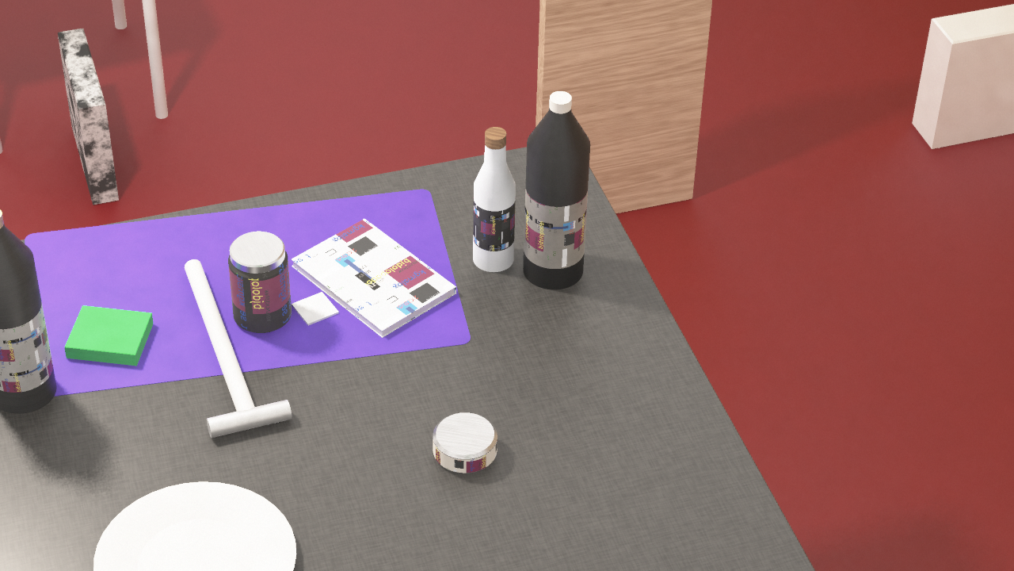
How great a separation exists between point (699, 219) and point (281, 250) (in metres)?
1.81

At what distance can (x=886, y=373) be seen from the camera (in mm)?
4144

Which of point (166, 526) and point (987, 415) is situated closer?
point (166, 526)

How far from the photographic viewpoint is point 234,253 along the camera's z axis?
111.59 inches

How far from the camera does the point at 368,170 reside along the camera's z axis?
4.60 meters

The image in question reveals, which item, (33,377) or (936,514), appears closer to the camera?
(33,377)

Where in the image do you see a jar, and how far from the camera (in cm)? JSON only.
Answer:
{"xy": [260, 282], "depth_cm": 283.1}

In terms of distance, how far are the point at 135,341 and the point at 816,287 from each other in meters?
1.88

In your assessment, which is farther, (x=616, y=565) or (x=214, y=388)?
(x=214, y=388)

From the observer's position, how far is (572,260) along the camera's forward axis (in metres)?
2.96

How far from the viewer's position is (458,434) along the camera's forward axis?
271.3 cm

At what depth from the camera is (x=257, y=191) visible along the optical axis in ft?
14.88

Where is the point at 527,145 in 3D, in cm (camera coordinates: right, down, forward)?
(2.9, -19.3, 285.4)

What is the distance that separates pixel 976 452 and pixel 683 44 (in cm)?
101.4

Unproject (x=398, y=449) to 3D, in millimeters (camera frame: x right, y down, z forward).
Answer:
(-143, 217, 2741)

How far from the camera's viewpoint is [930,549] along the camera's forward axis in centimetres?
379.8

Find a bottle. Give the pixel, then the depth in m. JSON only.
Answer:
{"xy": [556, 197], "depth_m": 2.869}

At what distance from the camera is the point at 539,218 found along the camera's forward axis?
114.25 inches

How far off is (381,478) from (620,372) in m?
0.38
